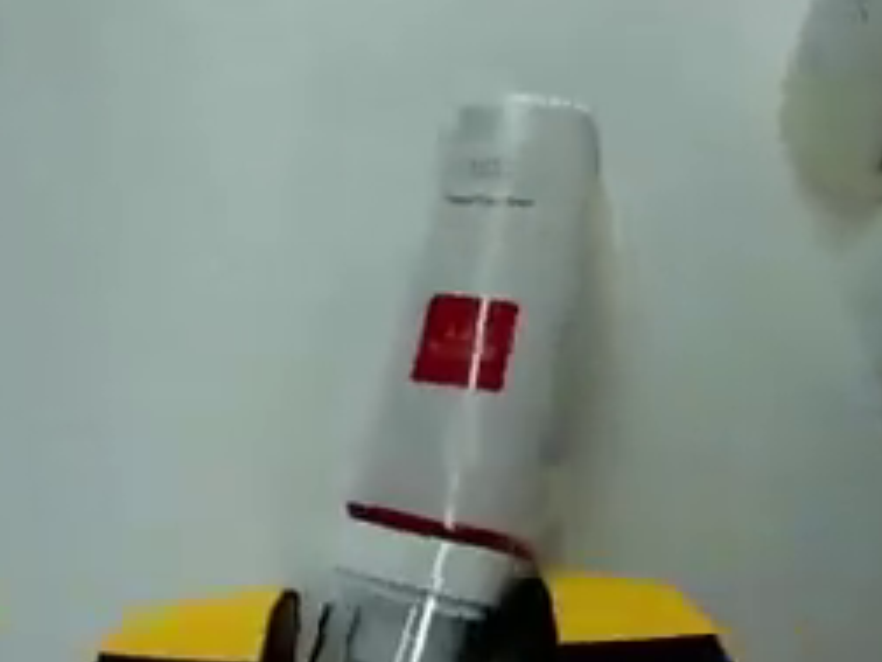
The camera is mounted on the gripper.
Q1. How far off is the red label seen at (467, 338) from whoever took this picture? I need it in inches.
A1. Approx. 4.5 inches.

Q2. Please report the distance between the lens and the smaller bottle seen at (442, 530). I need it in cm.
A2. Approx. 9.9 centimeters.

